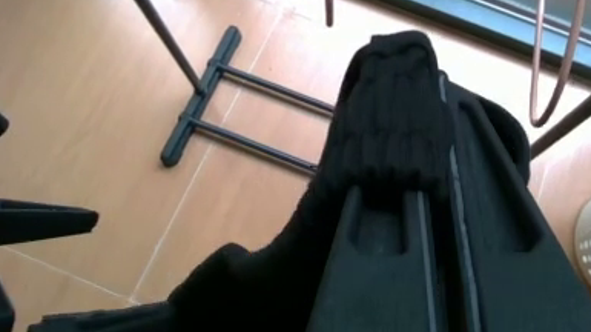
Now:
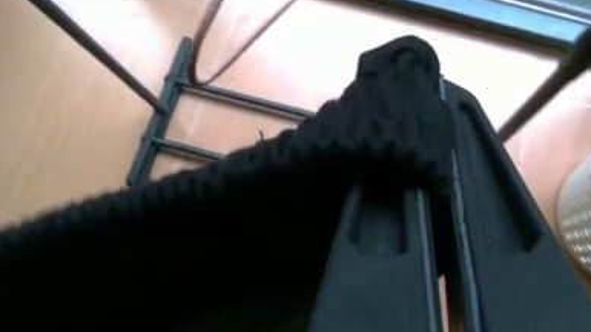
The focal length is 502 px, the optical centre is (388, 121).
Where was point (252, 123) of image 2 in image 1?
[286, 115]
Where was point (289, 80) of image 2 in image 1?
[326, 78]
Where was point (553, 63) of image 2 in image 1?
[584, 90]
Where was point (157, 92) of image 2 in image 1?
[199, 75]
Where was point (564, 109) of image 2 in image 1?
[589, 136]
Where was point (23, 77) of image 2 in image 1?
[73, 46]
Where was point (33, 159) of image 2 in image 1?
[73, 125]
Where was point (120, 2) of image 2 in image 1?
out of view
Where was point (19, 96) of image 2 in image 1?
[67, 63]
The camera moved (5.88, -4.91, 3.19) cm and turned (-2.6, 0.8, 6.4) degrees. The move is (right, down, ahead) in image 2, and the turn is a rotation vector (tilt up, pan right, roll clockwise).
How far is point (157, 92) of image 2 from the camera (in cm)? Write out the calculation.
In image 1: (199, 75)
Lens distortion: small
Without the rotation = (199, 75) rotated by (2.6, -0.8, -6.4) degrees = (185, 74)
Parallax in x = 185 - 157 = 28 px
Pixels from centre = 185 - 388 = -203 px
Depth = (focal length * move right - pixels from centre * move ahead) / parallax = (502 * 5.88 - (-203) * 3.19) / 28 = (2951.76 - (-647.57)) / 28 = 3599.33 / 28 = 128.5 cm
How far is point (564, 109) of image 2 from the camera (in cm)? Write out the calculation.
In image 1: (589, 136)
Lens distortion: small
Without the rotation = (589, 136) rotated by (2.6, -0.8, -6.4) degrees = (580, 91)
Parallax in y = 91 - 109 = -18 px
Pixels from centre = 91 - 121 = -30 px
Depth = (focal length * move down - pixels from centre * move ahead) / parallax = (502 * (-4.91) - (-30) * 3.19) / (-18) = (-2464.82 - (-95.7)) / (-18) = -2369.12 / (-18) = 131.6 cm
